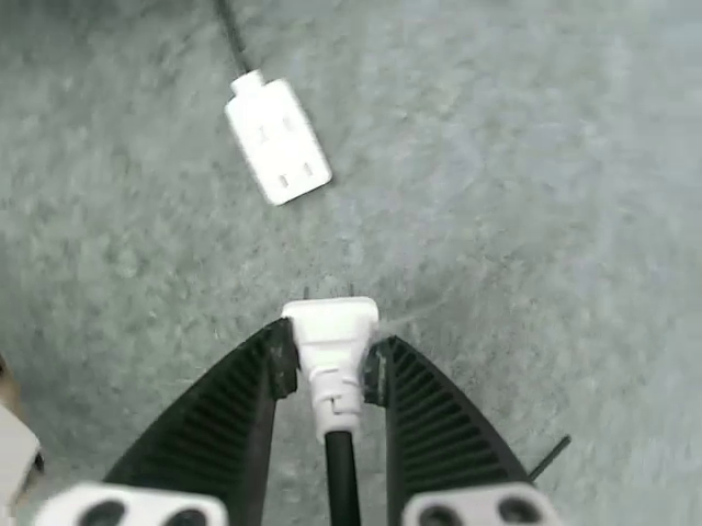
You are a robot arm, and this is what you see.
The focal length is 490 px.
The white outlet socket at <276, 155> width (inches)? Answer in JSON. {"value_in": 1.2}
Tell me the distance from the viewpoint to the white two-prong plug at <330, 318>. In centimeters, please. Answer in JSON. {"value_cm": 12.9}
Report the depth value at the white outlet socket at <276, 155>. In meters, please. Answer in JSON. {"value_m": 0.217}
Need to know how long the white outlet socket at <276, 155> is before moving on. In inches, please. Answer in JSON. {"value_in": 2.2}
